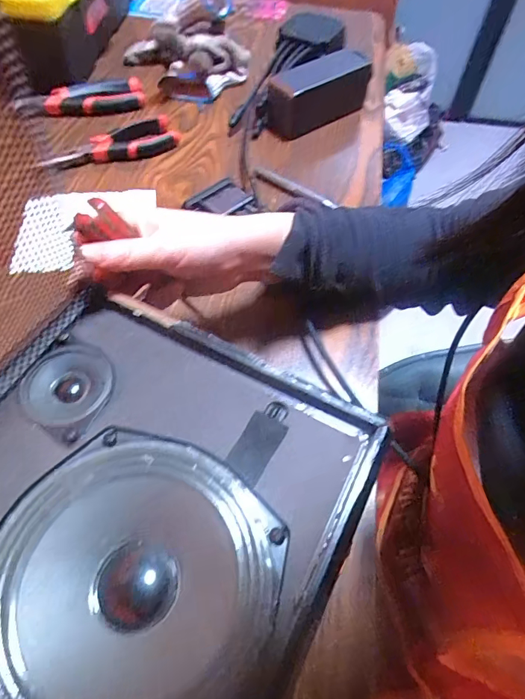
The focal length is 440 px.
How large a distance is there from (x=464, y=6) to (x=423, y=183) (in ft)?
1.634

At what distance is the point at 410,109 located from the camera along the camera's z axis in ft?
4.437

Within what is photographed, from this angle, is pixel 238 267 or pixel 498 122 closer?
pixel 238 267

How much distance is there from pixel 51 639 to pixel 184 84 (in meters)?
0.573

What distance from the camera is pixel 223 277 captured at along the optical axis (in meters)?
0.306

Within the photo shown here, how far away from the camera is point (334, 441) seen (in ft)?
0.769

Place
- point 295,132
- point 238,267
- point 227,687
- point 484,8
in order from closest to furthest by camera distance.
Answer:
point 227,687, point 238,267, point 295,132, point 484,8

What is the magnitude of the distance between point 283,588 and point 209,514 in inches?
1.88

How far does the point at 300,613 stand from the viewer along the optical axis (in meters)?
0.188

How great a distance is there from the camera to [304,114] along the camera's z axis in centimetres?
49.3

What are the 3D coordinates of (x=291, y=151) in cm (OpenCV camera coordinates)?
(3.3, -22.7, 50.1)

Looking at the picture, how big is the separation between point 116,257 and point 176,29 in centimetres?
44.9

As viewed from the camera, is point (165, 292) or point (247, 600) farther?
point (165, 292)

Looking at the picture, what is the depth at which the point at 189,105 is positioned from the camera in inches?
21.50

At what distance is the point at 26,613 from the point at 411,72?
155.1cm

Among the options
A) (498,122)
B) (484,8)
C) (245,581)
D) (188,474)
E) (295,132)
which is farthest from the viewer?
(498,122)

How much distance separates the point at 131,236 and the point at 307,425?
16.0 cm

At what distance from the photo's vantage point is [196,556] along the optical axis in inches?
8.08

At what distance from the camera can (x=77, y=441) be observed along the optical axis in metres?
0.227

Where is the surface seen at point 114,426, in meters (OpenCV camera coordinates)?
(-0.079, 0.041, 0.232)

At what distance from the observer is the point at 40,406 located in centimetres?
24.0

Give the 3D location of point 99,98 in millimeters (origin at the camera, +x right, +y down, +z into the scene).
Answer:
(-198, -304, 530)
